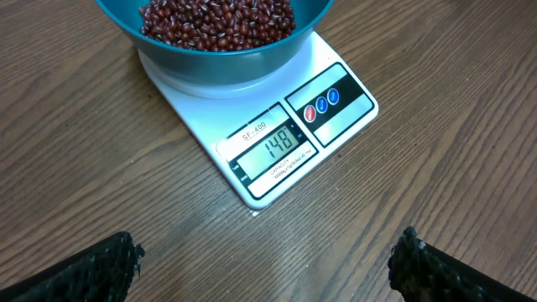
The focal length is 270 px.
| depth order the bowl vs the round blue MODE button seen at x=332, y=92 - farther | the round blue MODE button |
| object width the display seen at x=277, y=145 | 0.8 in |
| the display seen at x=277, y=145 major axis length | 2.0 in |
